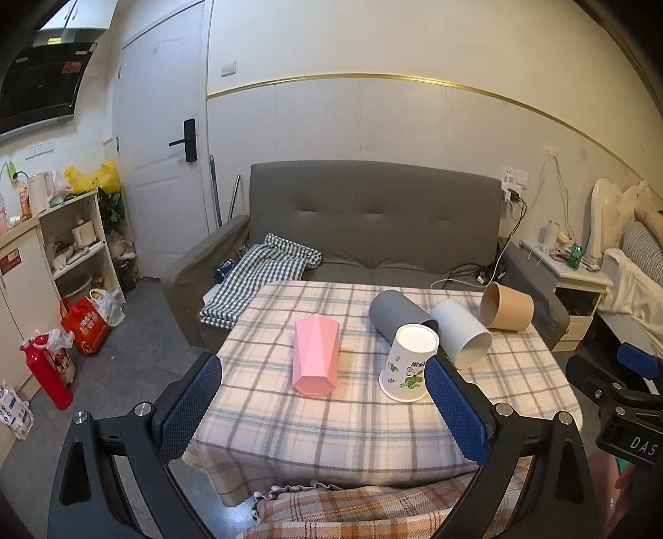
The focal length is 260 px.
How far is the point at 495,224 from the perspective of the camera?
89.6 centimetres

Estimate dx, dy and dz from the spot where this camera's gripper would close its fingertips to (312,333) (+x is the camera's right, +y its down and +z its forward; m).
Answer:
(-0.012, 0.027, 0.184)

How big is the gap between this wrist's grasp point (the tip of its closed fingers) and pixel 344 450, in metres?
0.172

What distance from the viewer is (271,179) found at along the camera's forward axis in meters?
1.049

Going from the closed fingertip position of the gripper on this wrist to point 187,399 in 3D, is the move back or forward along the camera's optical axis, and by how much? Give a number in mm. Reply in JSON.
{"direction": "back", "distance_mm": 56}

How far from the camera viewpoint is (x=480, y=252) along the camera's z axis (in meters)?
0.946

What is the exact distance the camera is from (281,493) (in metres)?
0.199

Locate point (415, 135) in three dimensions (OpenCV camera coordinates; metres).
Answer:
(0.401, -0.639, 0.909)

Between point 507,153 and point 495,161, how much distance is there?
0.280ft

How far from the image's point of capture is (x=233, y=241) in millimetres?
1068

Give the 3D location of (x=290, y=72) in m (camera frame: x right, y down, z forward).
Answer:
(-0.144, -0.967, 0.863)

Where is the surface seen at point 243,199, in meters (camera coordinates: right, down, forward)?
(-0.405, -0.436, 1.214)

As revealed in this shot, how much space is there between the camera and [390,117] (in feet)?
2.938

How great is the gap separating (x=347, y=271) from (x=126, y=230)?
1.679 metres

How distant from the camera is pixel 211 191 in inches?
47.59

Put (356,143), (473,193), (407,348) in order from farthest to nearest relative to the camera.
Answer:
1. (356,143)
2. (473,193)
3. (407,348)

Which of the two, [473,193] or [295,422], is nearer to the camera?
[295,422]

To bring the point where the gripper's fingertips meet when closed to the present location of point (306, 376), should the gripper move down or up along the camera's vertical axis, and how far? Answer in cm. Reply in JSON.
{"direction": "down", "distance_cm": 6.8}

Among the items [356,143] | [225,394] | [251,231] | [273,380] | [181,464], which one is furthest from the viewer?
[251,231]

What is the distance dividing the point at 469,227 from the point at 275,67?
114.2cm

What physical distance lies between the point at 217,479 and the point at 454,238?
1.090 meters

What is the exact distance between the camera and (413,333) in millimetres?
279

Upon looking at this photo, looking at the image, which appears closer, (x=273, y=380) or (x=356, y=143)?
(x=273, y=380)

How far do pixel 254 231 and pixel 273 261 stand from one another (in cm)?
26.1

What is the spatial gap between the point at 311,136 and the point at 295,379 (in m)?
1.059

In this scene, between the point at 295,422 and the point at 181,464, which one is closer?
the point at 295,422

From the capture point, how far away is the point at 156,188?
1.282 metres
